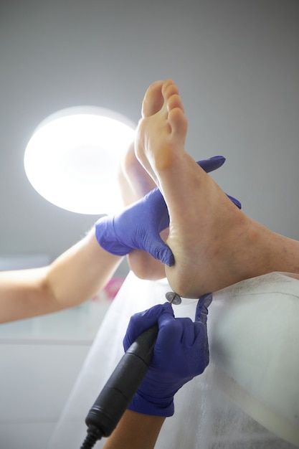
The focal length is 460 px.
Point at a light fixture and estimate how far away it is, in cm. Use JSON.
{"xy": [79, 158], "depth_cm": 73.2}
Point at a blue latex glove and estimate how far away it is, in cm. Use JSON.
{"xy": [143, 223], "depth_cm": 54.1}
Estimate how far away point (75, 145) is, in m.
0.71
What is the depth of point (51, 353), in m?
0.84
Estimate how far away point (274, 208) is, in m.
0.86
